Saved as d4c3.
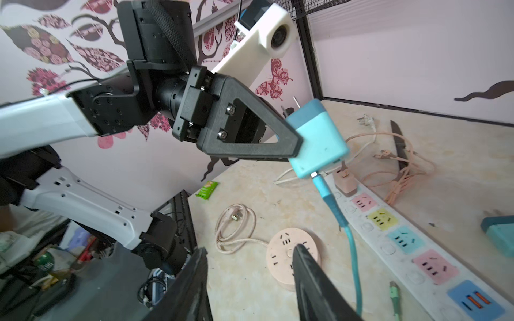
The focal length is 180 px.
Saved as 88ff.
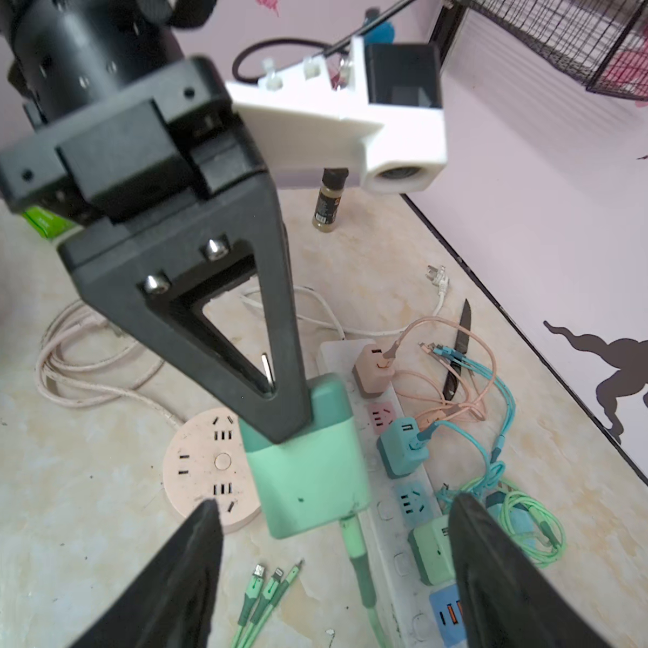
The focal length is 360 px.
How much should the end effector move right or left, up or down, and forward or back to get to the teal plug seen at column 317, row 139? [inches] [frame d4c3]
1.8 right, then 1.6 up, then 2.2 forward
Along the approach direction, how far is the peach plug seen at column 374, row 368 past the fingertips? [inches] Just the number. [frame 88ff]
10.4
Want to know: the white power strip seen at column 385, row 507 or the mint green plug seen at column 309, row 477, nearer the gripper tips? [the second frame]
mint green plug
